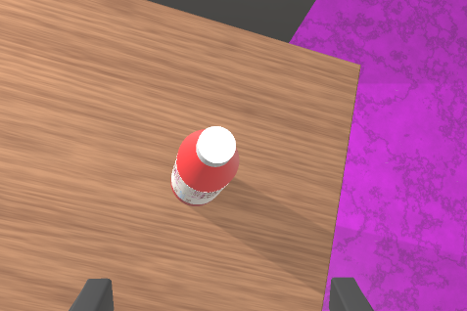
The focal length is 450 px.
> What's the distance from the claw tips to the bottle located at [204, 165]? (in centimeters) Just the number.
22.9
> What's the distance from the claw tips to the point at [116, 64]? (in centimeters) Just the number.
42.0
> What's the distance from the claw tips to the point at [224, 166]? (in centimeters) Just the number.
23.3
